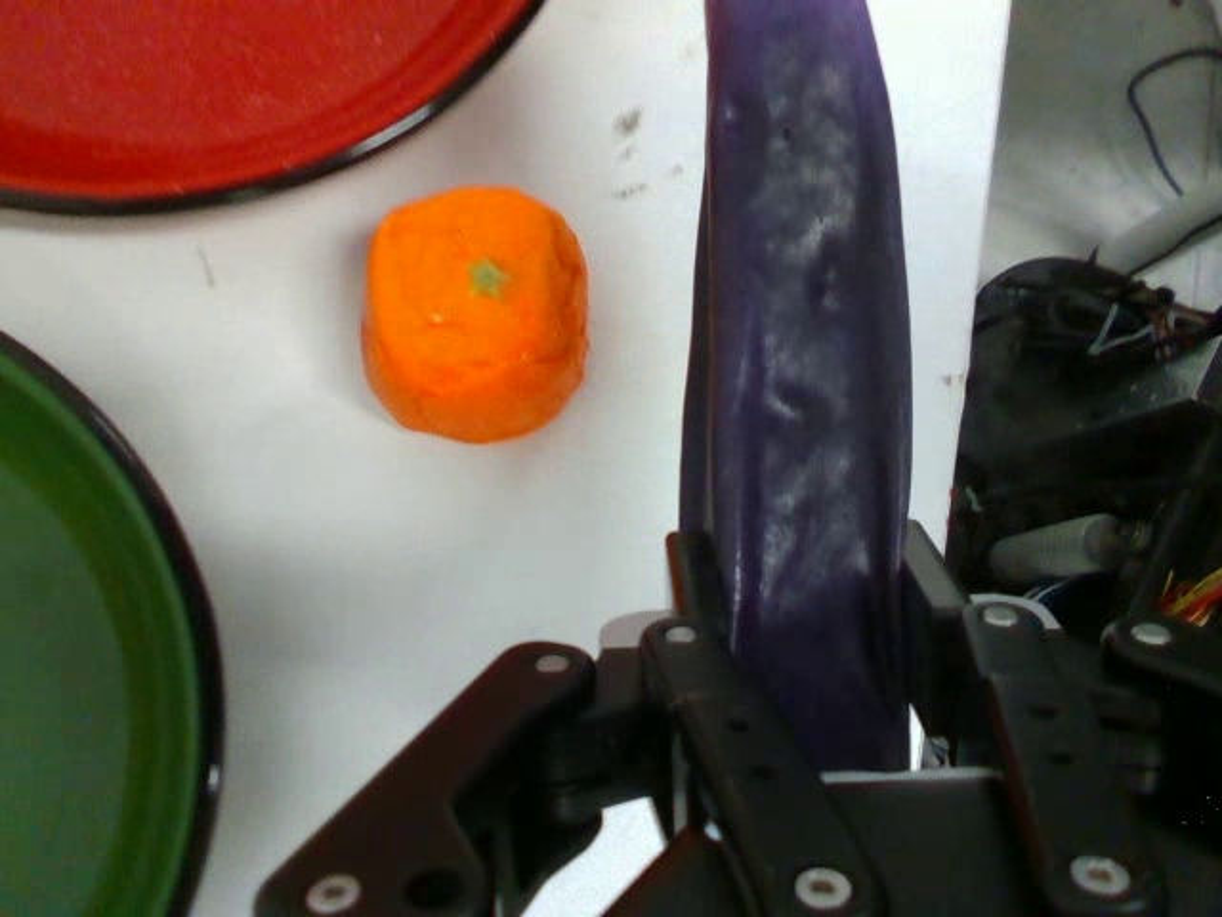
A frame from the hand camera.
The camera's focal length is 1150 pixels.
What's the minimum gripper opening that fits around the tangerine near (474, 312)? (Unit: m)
around 0.052 metres
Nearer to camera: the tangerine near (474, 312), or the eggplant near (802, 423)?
the eggplant
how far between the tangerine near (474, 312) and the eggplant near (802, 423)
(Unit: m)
around 0.103 metres
